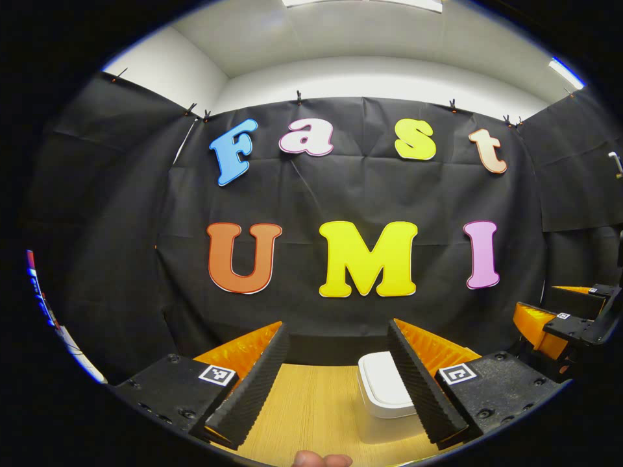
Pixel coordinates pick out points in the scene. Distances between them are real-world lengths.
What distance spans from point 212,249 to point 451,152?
1.093 meters

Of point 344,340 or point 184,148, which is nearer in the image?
point 344,340

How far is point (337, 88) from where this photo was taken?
780mm

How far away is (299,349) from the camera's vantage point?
0.665m

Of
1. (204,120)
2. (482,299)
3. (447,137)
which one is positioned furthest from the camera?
(204,120)

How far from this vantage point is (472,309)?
0.570 metres

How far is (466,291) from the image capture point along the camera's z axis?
59.5 cm

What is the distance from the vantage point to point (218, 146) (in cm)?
79.3

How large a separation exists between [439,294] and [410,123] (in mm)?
828

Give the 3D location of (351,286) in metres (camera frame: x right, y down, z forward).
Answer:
(0.135, 0.209, 0.688)

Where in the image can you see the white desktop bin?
(387, 389)

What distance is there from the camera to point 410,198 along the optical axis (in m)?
0.704

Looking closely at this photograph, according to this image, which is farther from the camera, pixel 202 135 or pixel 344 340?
pixel 202 135

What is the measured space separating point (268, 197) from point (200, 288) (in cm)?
48.9

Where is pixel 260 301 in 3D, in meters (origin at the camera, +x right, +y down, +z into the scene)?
(-0.192, 0.276, 0.703)

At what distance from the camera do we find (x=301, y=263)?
2.330 feet

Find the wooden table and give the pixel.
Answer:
[311, 408]

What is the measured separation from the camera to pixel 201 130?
2.682 ft

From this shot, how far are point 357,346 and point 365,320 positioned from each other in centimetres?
12.7
